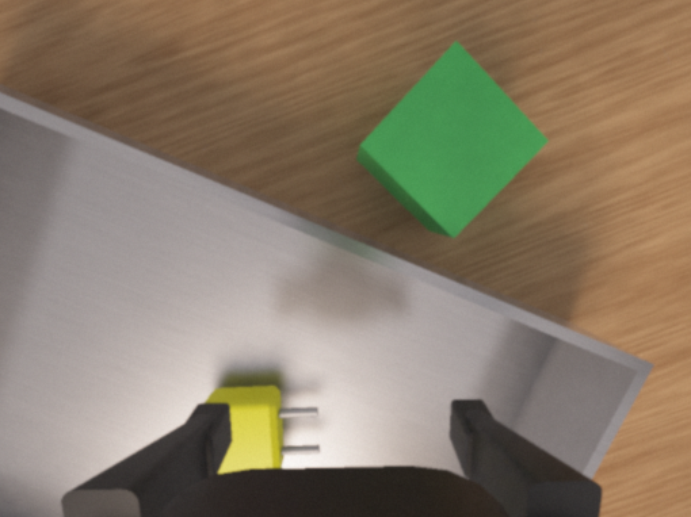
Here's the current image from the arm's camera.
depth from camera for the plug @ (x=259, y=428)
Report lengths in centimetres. 19.1 cm.
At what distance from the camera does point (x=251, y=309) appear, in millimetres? 206 mm.
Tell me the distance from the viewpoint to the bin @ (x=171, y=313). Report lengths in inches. 8.1 in.
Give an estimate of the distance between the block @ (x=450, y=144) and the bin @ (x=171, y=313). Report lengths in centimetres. 14.4 cm.
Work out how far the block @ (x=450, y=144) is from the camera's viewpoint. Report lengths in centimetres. 15.5 cm.
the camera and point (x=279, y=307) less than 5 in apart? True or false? False.
